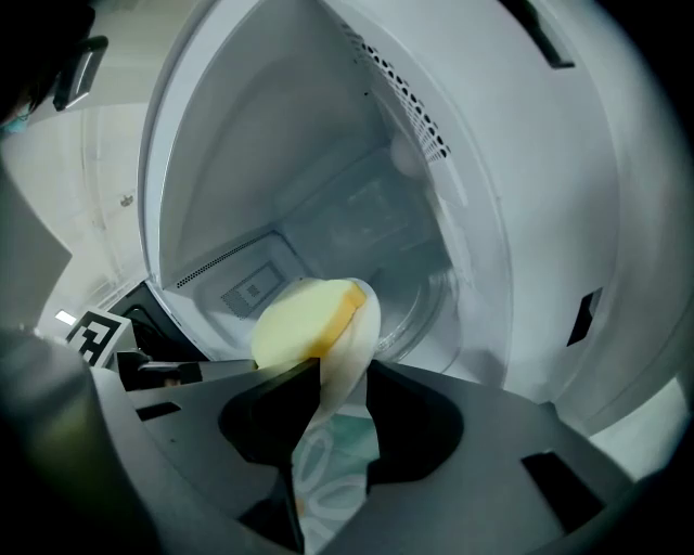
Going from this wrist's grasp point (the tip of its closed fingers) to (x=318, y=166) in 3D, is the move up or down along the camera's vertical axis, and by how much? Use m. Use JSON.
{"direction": "up", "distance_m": 0.210}

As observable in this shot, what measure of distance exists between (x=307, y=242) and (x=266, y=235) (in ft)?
0.29

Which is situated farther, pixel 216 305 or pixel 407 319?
pixel 216 305

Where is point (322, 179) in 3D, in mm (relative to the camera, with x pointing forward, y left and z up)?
(241, 36, 158)

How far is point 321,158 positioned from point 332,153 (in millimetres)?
16

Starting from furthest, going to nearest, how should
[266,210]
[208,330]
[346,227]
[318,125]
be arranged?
[346,227], [266,210], [208,330], [318,125]

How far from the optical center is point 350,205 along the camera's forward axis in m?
0.28

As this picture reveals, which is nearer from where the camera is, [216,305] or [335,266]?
[216,305]

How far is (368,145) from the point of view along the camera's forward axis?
0.19m

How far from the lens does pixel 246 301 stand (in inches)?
10.50

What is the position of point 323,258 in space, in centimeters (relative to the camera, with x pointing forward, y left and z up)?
(35.7, 4.7, 4.2)

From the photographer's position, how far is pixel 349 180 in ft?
0.82

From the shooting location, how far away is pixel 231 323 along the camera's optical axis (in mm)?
231

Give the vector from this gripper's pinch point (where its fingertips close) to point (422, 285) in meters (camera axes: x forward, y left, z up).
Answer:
(0.068, -0.094, 0.044)

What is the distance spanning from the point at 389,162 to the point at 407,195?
59mm

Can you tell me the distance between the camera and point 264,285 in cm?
30.6

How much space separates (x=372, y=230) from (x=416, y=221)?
0.261 feet

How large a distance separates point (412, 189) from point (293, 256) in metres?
0.28

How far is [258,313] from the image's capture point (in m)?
0.28

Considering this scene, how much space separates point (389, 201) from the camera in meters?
0.25

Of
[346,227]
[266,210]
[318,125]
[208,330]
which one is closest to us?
[318,125]

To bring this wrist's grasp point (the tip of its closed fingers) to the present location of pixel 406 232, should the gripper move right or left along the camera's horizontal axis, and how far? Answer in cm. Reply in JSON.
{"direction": "right", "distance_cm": 11.3}

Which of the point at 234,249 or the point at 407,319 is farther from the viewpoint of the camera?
the point at 234,249

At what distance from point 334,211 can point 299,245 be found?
0.12m

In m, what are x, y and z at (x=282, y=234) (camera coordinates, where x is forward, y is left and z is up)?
(0.348, 0.140, 0.096)

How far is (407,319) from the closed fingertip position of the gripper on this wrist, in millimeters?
81

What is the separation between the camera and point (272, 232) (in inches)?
13.02
